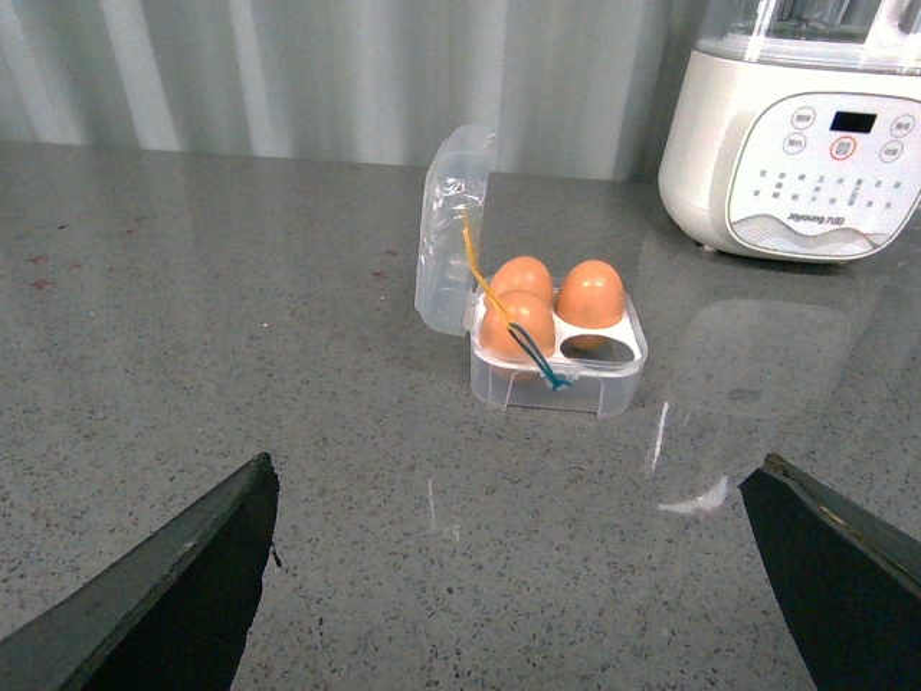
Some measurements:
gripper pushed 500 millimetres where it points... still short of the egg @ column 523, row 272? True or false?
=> false
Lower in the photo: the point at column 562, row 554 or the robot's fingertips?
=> the point at column 562, row 554
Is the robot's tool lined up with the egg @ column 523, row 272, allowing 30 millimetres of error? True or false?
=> false
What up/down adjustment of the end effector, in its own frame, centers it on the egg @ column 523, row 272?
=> down 64 millimetres
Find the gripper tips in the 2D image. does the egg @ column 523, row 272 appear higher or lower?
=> higher
